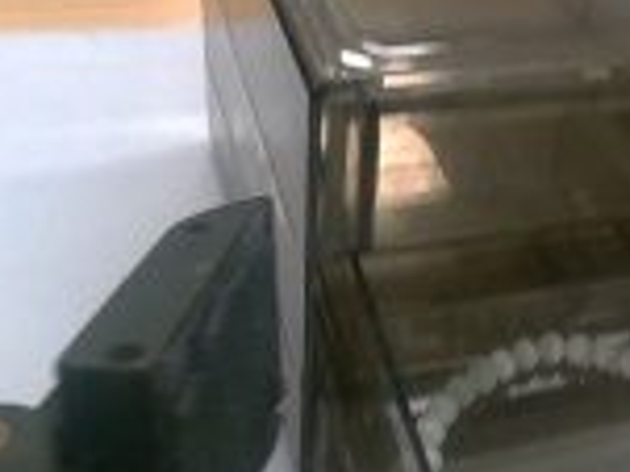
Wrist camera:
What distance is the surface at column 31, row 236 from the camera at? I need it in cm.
About 26.0cm from the camera.
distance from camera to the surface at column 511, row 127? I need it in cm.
About 14.0cm from the camera.
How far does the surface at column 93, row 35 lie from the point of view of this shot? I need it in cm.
It's 34.2cm away.
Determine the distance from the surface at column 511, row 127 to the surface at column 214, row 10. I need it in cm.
They're about 11.5cm apart.
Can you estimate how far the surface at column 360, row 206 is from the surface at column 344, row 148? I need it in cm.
They're about 1.2cm apart.
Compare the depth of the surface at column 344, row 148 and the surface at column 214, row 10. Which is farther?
The more distant is the surface at column 214, row 10.
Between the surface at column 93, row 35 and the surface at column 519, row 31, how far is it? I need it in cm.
About 23.0cm.
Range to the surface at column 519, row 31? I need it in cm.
The camera is 14.5cm from the surface at column 519, row 31.
